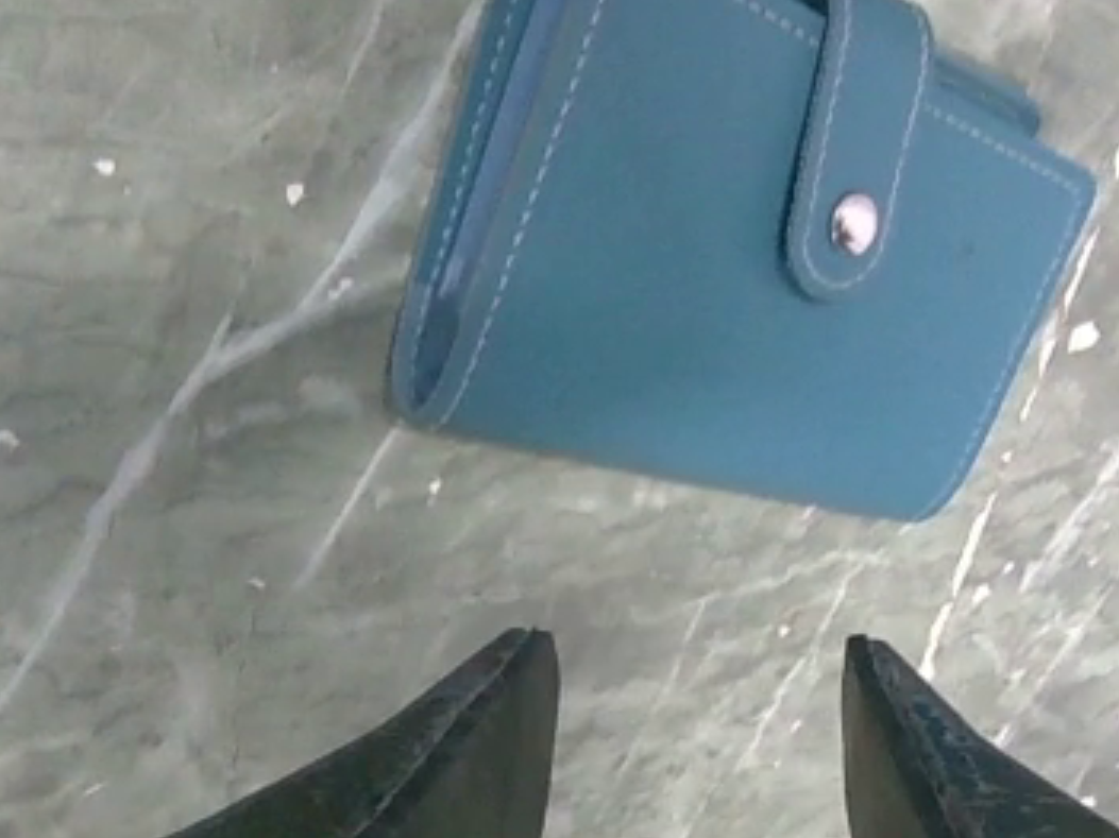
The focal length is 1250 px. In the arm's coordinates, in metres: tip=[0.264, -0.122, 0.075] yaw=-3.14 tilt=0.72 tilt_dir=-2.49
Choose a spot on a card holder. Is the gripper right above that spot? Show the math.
Card holder: pixel (753, 243)
Going straight down, the gripper lands at: (512, 467)
Error right in the picture ≈ 0.032 m
Error up in the picture ≈ 0.036 m
Picture right, in the arm's axes = (cos(yaw), sin(yaw)) = (cos(-3.14), sin(-3.14)) = (-1.000, -0.002)
Picture up, in the arm's axes = (-sin(yaw), cos(yaw)) = (0.002, -1.000)
Move = error right · picture right + error up · picture up = 0.032 · (-1.000, -0.002) + 0.036 · (0.002, -1.000) = (-0.032, -0.036) m
New position = tip + move = (0.264, -0.122) + (-0.032, -0.036) = (0.232, -0.158) m
Length of the move = √((-0.032)² + (-0.036)²) = 0.048 m
Lined up (within 0.02 m)? 0.048 ≥ 0.02, so no
